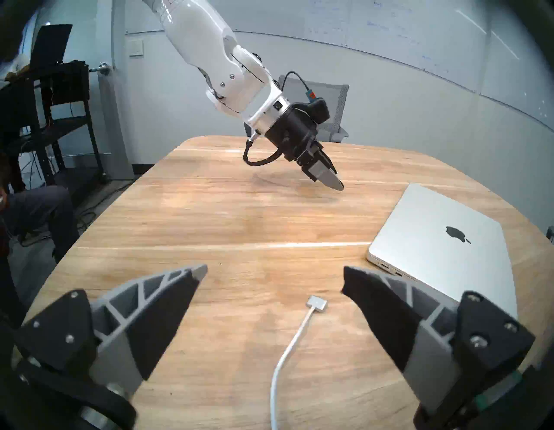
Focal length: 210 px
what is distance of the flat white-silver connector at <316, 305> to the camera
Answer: 20 cm
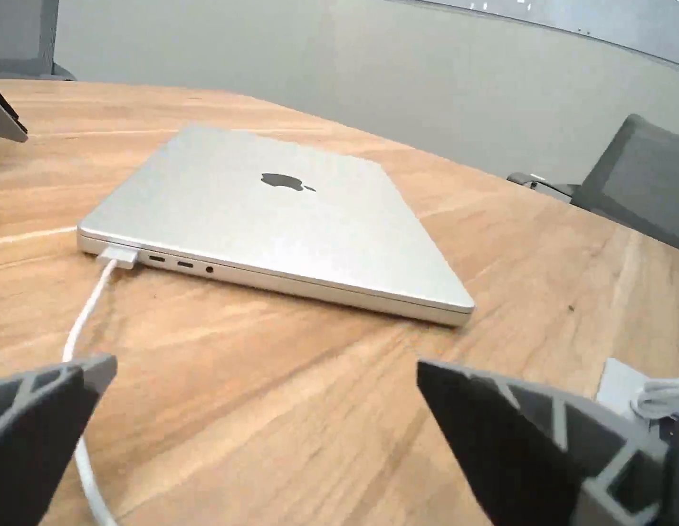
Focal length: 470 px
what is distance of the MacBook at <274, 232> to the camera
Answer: 28 cm
